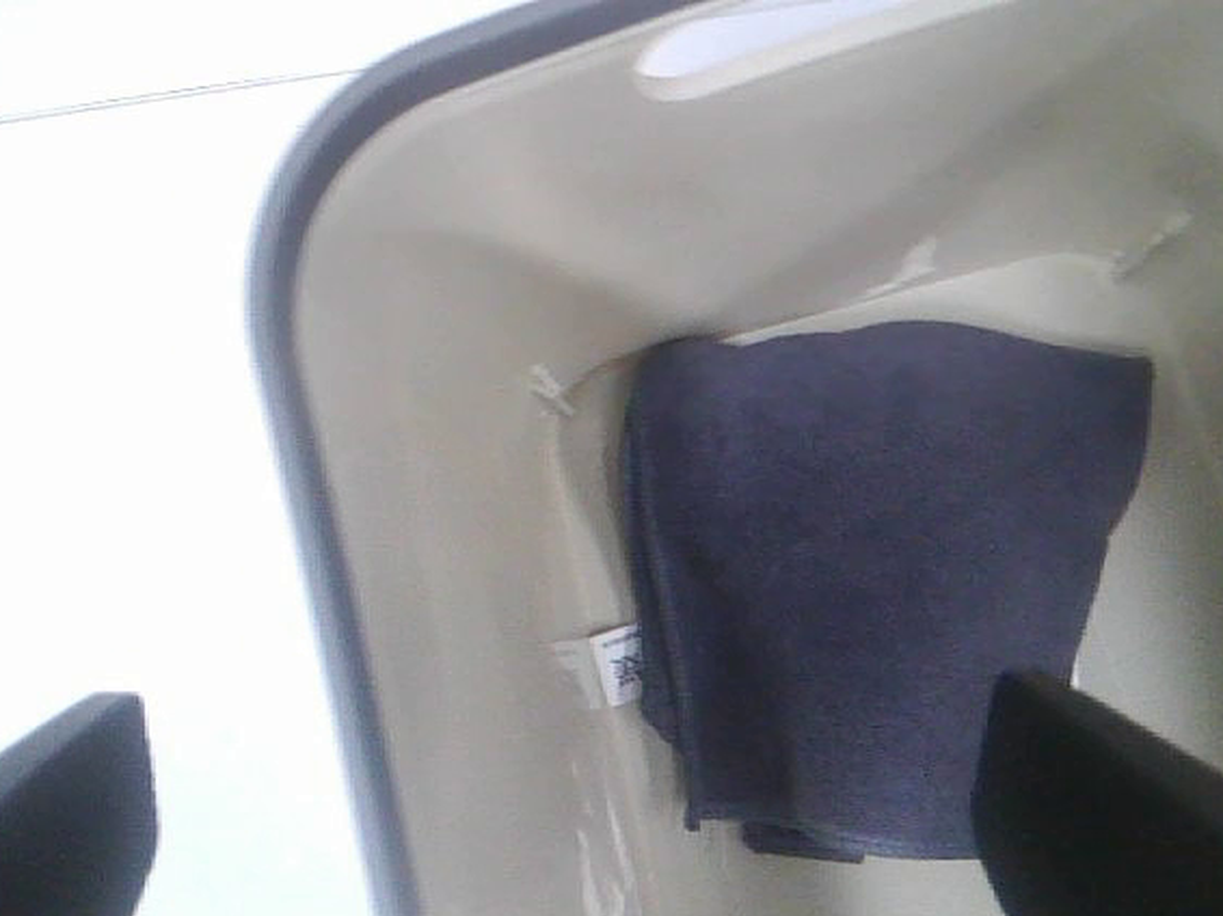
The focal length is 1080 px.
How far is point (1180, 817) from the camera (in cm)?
8.7
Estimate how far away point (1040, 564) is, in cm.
33.3
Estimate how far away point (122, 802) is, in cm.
11.1
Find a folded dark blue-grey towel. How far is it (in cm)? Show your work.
Location: (880, 573)
Edge pixels: (634, 590), (1096, 590)
Apparent size = 1096 − 634 = 462 px
Actual size ≈ 14.2 cm
Depth = focal length × actual size ÷ apparent size = 1080 × 14.2 ÷ 462 = 33.2 cm
